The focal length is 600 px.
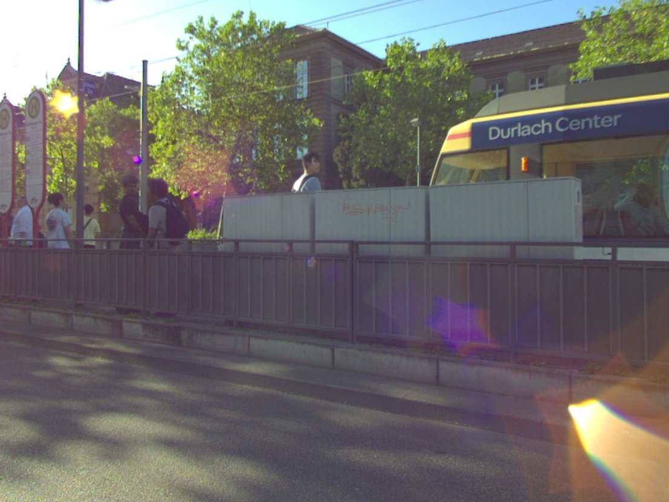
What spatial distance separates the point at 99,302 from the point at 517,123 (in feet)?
20.0

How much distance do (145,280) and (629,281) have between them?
4.98m

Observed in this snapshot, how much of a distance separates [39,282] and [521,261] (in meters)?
6.57

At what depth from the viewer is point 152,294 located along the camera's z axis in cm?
703

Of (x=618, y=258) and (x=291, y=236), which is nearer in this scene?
(x=618, y=258)

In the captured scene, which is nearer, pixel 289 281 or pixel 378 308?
pixel 378 308

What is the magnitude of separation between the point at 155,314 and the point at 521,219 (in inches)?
176

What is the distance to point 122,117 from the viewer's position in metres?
50.0

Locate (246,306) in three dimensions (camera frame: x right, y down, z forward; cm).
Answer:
(-93, 57, 626)

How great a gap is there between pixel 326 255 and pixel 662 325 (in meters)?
2.70

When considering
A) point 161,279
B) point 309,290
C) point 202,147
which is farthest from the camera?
point 202,147

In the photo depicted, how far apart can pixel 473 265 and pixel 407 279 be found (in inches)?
22.8

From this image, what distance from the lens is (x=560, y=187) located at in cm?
490

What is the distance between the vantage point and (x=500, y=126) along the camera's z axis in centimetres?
870

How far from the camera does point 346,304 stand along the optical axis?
5.69m

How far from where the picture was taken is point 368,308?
5627mm

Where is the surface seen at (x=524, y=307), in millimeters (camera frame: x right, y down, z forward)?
(1451, 424, 4959)

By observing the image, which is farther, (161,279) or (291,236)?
(161,279)

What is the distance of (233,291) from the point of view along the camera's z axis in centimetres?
641

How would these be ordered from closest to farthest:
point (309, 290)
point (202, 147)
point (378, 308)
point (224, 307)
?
point (378, 308) → point (309, 290) → point (224, 307) → point (202, 147)

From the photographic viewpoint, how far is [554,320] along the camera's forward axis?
4.81m

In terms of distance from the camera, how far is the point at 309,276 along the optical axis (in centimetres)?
592

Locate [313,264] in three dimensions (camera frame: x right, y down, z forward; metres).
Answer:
(-0.22, 0.13, 5.92)
